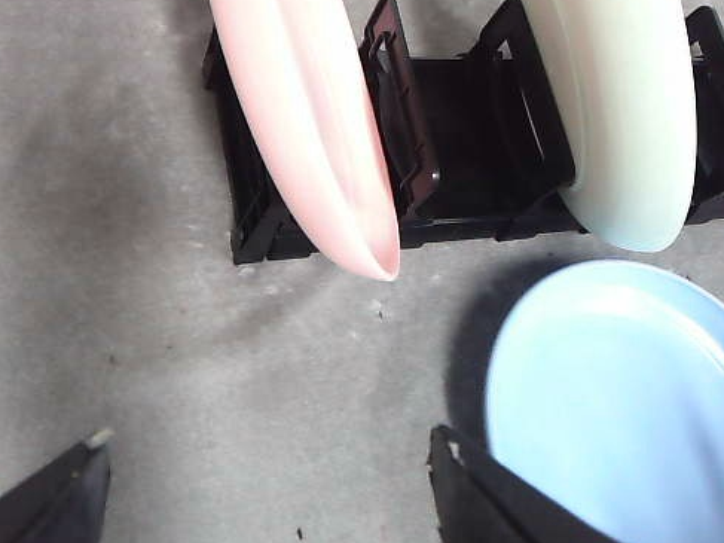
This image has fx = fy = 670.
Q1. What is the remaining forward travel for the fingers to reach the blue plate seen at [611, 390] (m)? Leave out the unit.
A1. 0.240

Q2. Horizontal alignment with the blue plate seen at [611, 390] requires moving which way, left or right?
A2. right

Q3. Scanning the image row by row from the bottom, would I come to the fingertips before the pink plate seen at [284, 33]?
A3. yes

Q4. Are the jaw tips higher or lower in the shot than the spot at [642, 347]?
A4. lower

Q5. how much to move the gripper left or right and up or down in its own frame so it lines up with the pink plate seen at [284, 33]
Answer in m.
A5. right: 0.003; up: 0.071

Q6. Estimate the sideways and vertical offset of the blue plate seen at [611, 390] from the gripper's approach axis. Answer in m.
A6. right: 0.195; down: 0.121

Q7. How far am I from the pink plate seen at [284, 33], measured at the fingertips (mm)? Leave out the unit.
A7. 146

